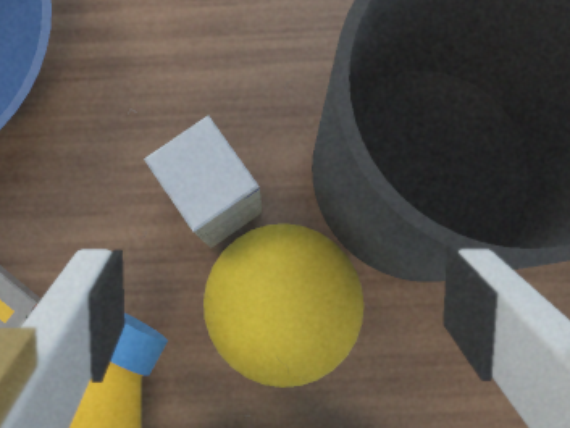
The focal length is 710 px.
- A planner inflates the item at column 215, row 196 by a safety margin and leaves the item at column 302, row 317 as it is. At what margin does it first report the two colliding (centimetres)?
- 0.6 cm
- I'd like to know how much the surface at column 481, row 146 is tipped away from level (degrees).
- 0 deg
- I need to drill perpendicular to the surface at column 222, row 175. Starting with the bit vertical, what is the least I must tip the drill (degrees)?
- 0 deg
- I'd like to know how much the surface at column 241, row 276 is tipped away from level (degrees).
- 36 deg
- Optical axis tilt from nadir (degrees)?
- 7 deg
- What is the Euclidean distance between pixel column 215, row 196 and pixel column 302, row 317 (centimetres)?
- 4.7 cm
